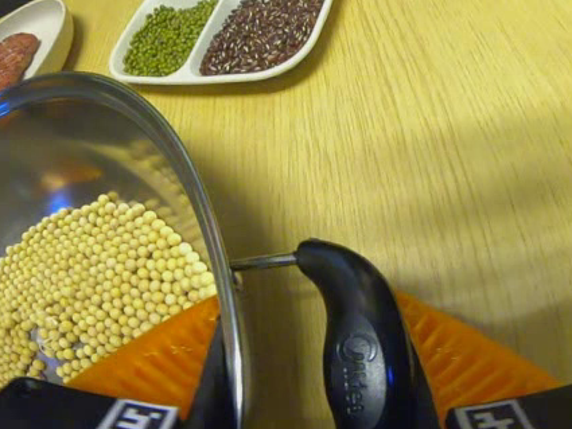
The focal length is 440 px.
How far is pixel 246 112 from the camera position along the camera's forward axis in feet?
0.741

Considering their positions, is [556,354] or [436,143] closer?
[556,354]

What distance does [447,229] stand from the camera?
165 millimetres

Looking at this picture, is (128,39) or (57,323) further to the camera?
(128,39)

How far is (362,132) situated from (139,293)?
13.8cm

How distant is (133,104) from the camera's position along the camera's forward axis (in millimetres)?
151

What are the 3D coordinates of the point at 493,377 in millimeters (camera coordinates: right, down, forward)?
(50, 50, 93)

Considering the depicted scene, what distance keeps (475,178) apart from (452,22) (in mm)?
106

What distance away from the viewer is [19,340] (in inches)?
8.22

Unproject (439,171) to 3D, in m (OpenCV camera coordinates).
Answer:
(0.065, -0.019, 0.174)

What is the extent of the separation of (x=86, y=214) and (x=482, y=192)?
0.201 meters

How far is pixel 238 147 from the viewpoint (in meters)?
0.219

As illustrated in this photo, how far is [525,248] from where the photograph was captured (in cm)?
15.0

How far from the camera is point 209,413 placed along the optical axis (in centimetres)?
8.9

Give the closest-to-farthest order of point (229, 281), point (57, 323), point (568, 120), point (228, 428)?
point (228, 428)
point (229, 281)
point (568, 120)
point (57, 323)

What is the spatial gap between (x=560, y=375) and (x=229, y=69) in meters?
0.231

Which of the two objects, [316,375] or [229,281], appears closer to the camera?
[229,281]

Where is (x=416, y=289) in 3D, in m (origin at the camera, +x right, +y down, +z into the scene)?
(0.050, 0.035, 0.161)

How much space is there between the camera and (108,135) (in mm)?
186

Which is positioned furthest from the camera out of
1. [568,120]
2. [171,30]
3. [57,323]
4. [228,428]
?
[171,30]

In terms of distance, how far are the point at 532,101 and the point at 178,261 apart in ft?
0.602

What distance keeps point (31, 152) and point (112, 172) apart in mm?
55

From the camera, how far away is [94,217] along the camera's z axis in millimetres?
222
